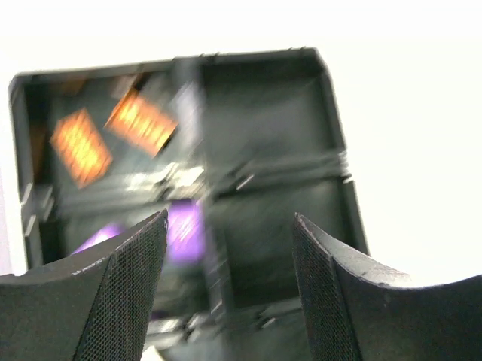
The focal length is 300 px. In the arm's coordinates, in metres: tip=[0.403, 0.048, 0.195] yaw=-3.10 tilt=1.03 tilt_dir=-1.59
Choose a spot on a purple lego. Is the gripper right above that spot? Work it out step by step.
Purple lego: at (186, 225)
Going straight down, the gripper lands at: (217, 222)
Error right in the picture ≈ -0.032 m
Error up in the picture ≈ -0.005 m
Picture right, in the arm's axes = (cos(yaw), sin(yaw)) = (cos(-3.10), sin(-3.10)) = (-0.999, -0.042)
Picture up, in the arm's axes = (-sin(yaw), cos(yaw)) = (0.042, -0.999)
Move = error right × picture right + error up × picture up = -0.032 × (-0.999, -0.042) + (-0.005) × (0.042, -0.999) = (0.032, 0.006) m
Target = tip + move = (0.403, 0.048) + (0.032, 0.006) = (0.435, 0.054) m
Distance to move = √(0.032² + 0.006²) = 0.033 m
Lined up (within 0.02 m)? 0.033 ≥ 0.02, so no
